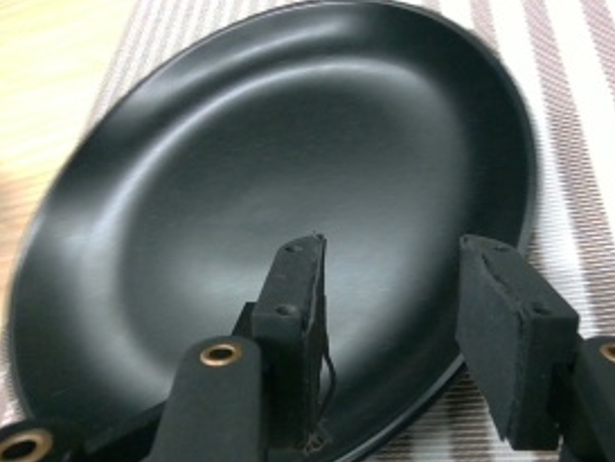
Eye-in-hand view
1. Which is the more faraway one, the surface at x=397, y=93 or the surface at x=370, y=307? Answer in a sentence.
Ranking the surface at x=397, y=93 and the surface at x=370, y=307 by depth, the farther comes out as the surface at x=397, y=93.
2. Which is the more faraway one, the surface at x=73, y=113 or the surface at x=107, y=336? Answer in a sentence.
Ranking the surface at x=73, y=113 and the surface at x=107, y=336 by depth, the farther comes out as the surface at x=73, y=113.
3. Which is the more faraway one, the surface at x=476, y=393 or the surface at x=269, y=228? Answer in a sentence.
Ranking the surface at x=476, y=393 and the surface at x=269, y=228 by depth, the farther comes out as the surface at x=269, y=228.
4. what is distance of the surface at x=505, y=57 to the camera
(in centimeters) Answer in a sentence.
Along the camera's viewing axis, the surface at x=505, y=57 is 20.9 cm out.
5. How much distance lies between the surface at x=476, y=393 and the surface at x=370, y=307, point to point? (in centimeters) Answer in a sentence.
The vector from the surface at x=476, y=393 to the surface at x=370, y=307 has a length of 4.7 cm.
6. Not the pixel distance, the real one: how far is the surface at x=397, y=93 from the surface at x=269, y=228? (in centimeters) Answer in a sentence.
The surface at x=397, y=93 and the surface at x=269, y=228 are 8.4 cm apart.
